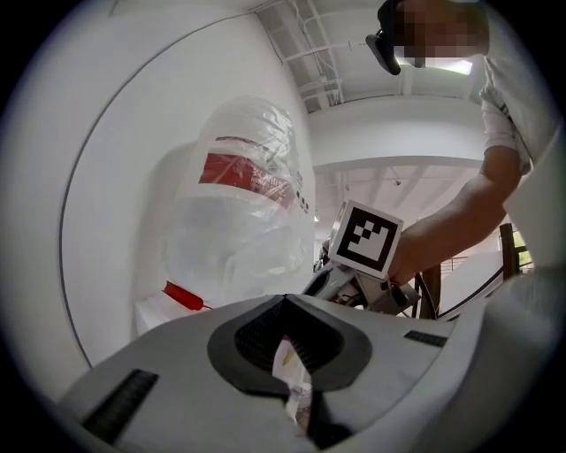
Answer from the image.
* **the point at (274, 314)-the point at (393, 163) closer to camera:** The point at (274, 314)
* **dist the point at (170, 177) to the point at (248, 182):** 0.23 m
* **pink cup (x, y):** Not in this picture
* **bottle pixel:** (243, 213)
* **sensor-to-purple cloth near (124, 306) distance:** Not visible
